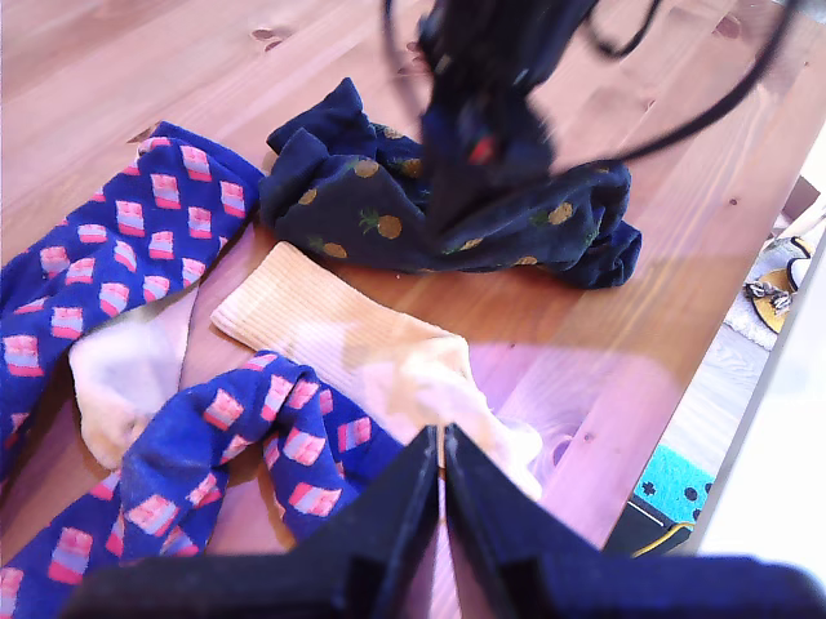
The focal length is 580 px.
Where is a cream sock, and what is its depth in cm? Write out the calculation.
Position in the image: (400, 366)
Opposite edges: (241, 286), (540, 449)
Apparent size = sqrt((540 - 241)^2 + (449 - 286)^2) = 341 px
Real size: about 20.6 cm
Distance = focal length * real size / apparent size = 580 * 20.6 / 341 = 35.0 cm
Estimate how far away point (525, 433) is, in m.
0.329
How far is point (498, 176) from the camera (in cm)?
23.4
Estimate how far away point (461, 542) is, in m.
0.103
